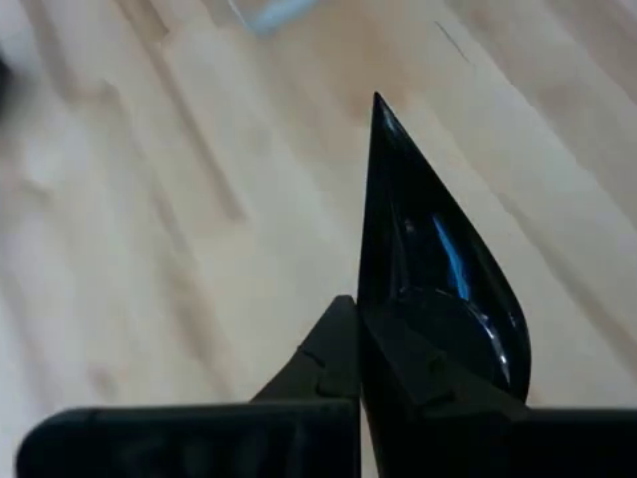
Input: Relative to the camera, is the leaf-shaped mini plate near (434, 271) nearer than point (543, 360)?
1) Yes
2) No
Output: 1
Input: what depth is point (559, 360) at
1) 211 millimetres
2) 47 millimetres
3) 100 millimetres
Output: 1
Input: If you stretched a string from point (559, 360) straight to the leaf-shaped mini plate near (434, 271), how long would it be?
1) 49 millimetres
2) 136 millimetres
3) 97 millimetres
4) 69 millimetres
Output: 2
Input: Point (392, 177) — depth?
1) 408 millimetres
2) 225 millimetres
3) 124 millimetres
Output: 3
